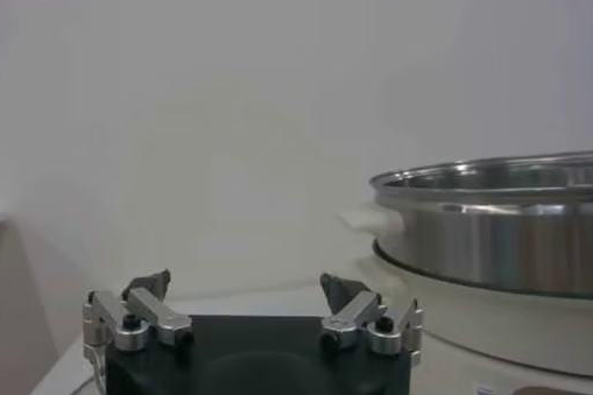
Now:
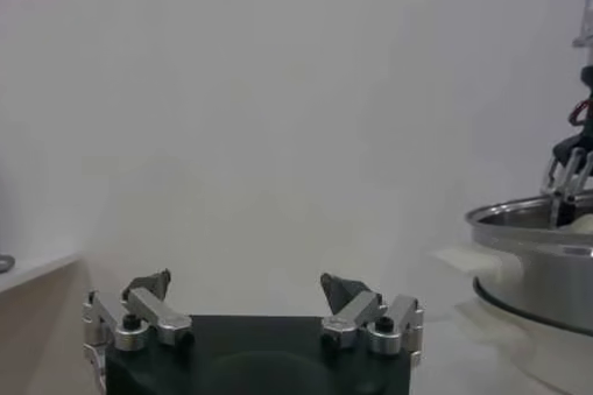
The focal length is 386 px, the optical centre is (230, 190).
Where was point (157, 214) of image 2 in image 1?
[91, 175]
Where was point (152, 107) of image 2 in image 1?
[85, 63]
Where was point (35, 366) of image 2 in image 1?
out of view
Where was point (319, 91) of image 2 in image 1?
[257, 56]
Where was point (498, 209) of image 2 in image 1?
[401, 175]
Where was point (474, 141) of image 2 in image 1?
[400, 113]
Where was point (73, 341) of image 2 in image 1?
[3, 302]
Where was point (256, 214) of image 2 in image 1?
[191, 177]
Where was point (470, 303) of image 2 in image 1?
[368, 260]
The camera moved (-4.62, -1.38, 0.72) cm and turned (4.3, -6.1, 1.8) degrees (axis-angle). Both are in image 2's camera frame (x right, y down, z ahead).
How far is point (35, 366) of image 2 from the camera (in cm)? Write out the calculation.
Same point in image 1: out of view, so can't triangulate
Estimated depth: about 83.1 cm
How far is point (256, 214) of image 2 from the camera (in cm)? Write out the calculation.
Same point in image 1: (191, 177)
Lens distortion: small
Corrected for the turn = (191, 177) rotated by (-4.3, 6.1, -1.8) degrees = (232, 207)
Parallax in x = 232 - 256 = -24 px
Pixels from centre = 232 - 230 = 2 px
Depth = (focal length * move right - pixels from centre * move ahead) / parallax = (386 * (-4.62) - 2 * 0.72) / (-24) = (-1783.32 - 1.44) / (-24) = -1784.76 / (-24) = 74.4 cm
